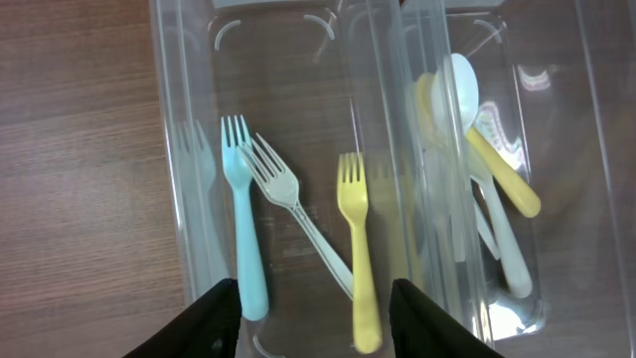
distance camera to the point at (163, 151) (centimetres) = 25.9
the point at (100, 26) depth (centimetres) = 25.8
farther from camera (the point at (73, 50) vs the point at (539, 65)) = point at (539, 65)
3D distance between the point at (217, 45) and the point at (163, 151) (centimetres) = 9.8
the point at (476, 223) range from camera (centimetres) = 27.6
the point at (217, 45) distance from lens (centimetres) = 26.7
